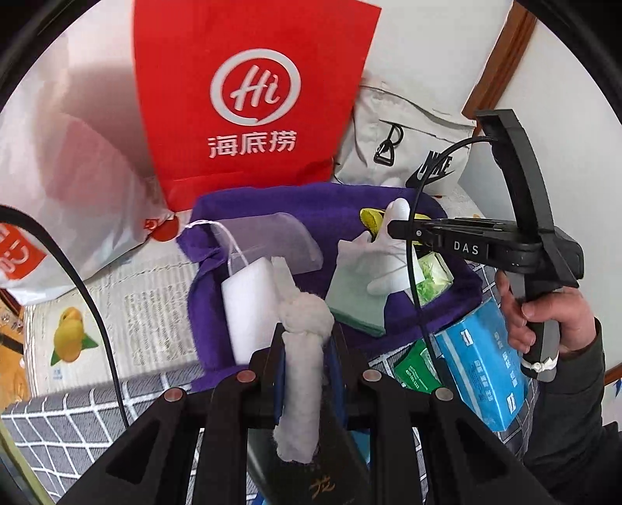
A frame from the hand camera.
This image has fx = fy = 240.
What is the direct line distance between point x=276, y=399 and the knotted white cloth strip seen at x=301, y=369, in inches? No need to be exact.

Approximately 1 inch.

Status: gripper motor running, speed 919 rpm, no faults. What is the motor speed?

919 rpm

Which object has the greater depth, point x=425, y=412 or the purple towel seen at x=338, y=202?

The purple towel seen at x=338, y=202.

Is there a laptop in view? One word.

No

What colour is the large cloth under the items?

Purple

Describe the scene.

Assorted soft items and packets lie on a cloth, with several bags standing behind them. Black gripper jaws reach in from the bottom, near a white fluffy strip. On the right, a hand holds another black handheld device.

